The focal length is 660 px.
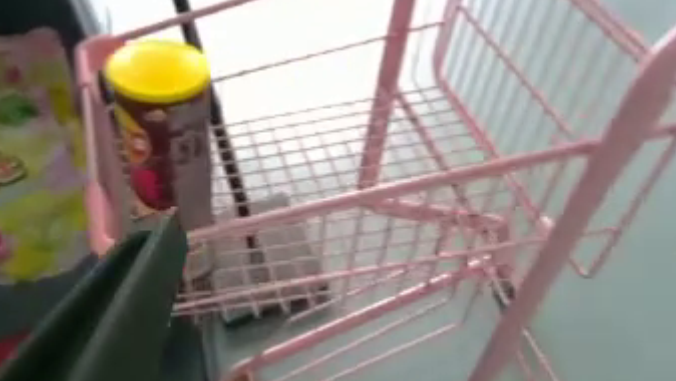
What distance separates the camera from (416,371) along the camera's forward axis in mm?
1145

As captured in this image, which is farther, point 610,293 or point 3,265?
point 610,293

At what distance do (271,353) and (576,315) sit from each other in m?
0.60

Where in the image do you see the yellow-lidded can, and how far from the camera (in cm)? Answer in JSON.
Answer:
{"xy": [163, 135], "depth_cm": 46.9}

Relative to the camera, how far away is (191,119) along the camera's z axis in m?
0.47

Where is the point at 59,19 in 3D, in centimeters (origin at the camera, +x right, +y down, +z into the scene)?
(-31.6, -19.3, 79.6)

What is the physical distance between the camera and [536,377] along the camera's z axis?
1.13 metres

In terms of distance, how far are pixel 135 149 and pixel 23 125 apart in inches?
9.62

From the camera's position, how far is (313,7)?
208.5 centimetres

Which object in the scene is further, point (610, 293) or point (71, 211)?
point (610, 293)

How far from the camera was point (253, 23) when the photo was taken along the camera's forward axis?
2.02 m

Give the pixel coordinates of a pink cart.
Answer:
(548, 155)

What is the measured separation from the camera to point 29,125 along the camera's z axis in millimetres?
664

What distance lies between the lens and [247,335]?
49.78 inches

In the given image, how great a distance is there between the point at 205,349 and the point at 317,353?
0.20 m

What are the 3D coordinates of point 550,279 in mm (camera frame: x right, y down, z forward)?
(187, 79, 566)

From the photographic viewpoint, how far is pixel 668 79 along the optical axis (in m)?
0.43

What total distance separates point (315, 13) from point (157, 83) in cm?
167.8
